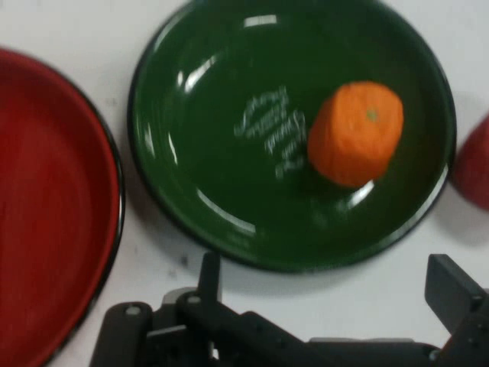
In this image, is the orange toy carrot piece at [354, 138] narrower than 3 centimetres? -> no
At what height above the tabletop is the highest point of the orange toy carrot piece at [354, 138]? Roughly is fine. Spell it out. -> five centimetres
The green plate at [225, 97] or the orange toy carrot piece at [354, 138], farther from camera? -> the green plate
